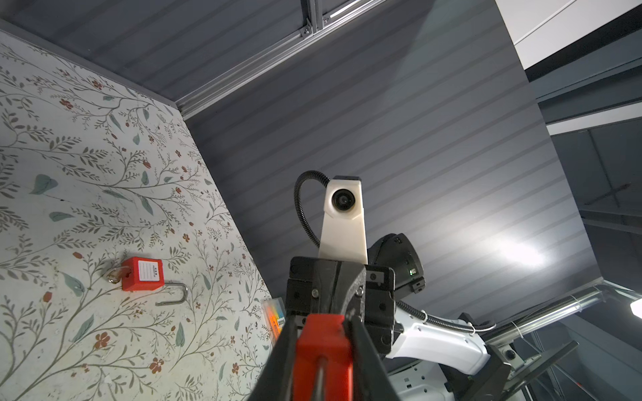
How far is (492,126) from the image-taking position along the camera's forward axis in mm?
656

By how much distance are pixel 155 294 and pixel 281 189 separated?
0.42 meters

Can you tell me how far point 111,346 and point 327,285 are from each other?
0.919 ft

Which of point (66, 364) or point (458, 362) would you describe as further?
point (458, 362)

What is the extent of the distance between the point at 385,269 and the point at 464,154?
60.8 cm

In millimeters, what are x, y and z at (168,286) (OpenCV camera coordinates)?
(-246, 128, 362)

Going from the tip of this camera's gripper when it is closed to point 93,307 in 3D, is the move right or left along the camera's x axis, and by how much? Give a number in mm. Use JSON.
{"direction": "left", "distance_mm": 262}

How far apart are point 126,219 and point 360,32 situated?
2.310 feet

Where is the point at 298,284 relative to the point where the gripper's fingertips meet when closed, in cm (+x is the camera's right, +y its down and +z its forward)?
(-2.1, 2.5, 12.5)

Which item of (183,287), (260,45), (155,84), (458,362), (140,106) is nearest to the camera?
(458,362)

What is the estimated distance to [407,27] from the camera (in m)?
0.64

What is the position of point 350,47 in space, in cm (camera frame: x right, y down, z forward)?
(8.7, -41.7, 65.5)

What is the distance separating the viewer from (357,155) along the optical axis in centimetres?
68.4

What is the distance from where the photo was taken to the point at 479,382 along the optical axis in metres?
0.35

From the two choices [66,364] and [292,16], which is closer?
[66,364]

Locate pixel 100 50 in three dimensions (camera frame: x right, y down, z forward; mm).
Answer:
(-418, -267, 426)

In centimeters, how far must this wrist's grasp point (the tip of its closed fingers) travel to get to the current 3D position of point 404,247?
21.3

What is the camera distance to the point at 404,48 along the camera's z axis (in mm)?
648

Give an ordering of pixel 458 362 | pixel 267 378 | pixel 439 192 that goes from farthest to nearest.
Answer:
pixel 439 192 → pixel 458 362 → pixel 267 378

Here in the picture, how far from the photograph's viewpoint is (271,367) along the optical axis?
0.219 feet

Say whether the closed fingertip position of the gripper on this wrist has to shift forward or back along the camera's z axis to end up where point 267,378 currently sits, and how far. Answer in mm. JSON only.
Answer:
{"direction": "back", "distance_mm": 31}

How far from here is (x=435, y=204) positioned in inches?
27.05

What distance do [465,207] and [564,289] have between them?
1.295ft

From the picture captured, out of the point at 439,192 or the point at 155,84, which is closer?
the point at 155,84

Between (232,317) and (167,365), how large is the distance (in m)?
0.17

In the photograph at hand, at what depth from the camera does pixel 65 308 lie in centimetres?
23.6

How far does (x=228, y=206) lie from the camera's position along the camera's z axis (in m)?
0.72
